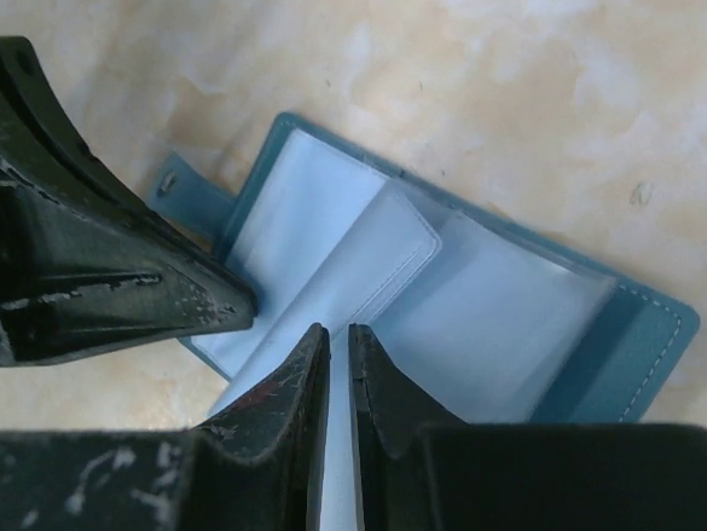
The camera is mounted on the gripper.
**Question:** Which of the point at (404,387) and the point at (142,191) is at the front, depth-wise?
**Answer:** point at (404,387)

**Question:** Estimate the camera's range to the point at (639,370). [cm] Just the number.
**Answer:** 14.9

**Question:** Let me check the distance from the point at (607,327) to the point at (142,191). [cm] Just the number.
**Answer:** 19.7

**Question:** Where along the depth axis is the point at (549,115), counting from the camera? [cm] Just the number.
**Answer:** 16.9

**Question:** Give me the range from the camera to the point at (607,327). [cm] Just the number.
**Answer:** 15.3

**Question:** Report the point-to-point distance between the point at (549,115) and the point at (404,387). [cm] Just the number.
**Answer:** 11.6

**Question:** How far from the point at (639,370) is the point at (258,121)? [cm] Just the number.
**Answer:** 16.4

